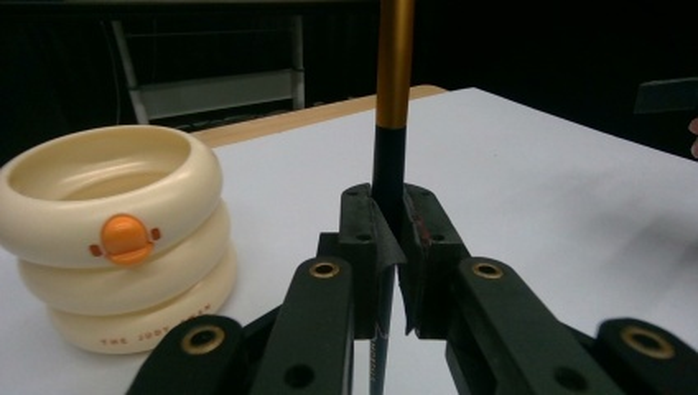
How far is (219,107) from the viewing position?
5.458 feet

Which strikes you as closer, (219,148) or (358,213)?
(358,213)

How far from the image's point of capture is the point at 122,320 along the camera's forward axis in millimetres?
179

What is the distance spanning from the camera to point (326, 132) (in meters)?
0.453

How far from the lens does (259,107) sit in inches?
77.08

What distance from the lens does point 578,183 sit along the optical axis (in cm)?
38.3

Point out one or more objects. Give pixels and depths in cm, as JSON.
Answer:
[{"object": "slim black-and-gold stick", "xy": [392, 99], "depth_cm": 7.9}]

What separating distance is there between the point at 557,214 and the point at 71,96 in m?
1.604

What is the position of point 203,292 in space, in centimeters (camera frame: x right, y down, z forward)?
(-8.2, 5.3, 19.9)

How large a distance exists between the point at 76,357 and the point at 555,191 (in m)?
0.412

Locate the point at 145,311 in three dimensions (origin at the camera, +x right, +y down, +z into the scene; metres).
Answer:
(-0.104, 0.058, 0.182)

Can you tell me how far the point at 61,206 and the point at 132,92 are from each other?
1.498 metres

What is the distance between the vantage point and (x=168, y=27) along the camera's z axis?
1385mm

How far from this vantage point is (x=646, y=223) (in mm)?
330

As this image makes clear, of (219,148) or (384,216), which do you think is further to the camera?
(219,148)

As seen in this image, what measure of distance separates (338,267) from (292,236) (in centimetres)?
22.6

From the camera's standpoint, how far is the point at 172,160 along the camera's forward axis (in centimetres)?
22.1

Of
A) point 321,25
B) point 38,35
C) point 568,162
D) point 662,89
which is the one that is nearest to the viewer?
point 662,89
